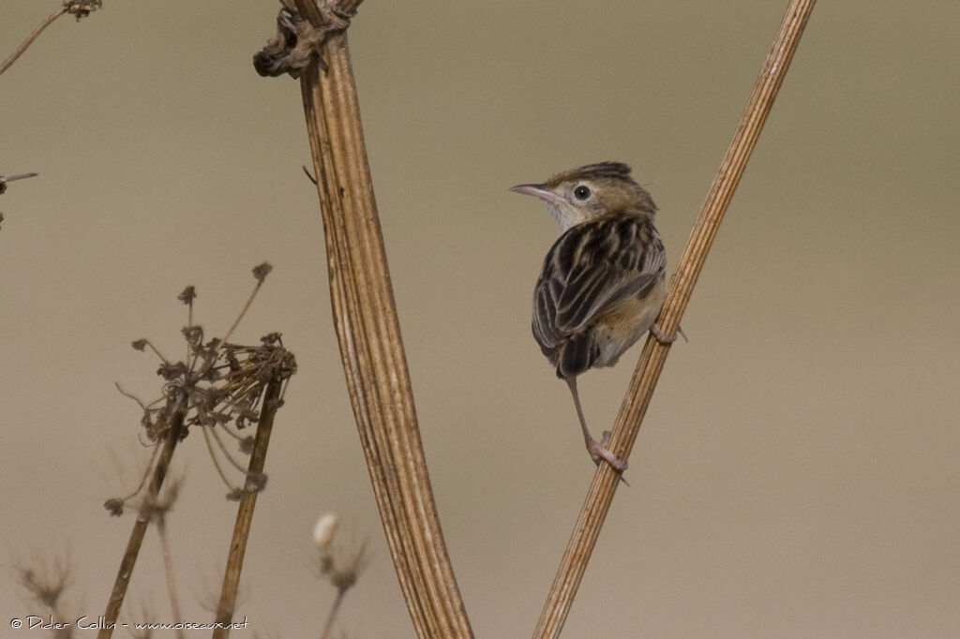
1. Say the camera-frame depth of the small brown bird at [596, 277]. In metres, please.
0.347 m.
